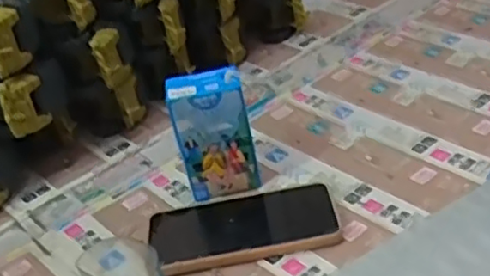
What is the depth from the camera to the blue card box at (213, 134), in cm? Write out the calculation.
Edges: (200, 72), (225, 197)
Physical size across the line of sight ≈ 11.3 cm
Size in the image = √((225 − 200)² + (197 − 72)²) = 127 px
Focal length ≈ 640 px
Depth = focal length × physical size / size in the image = 640 × 11.3 / 127 = 56.9 cm
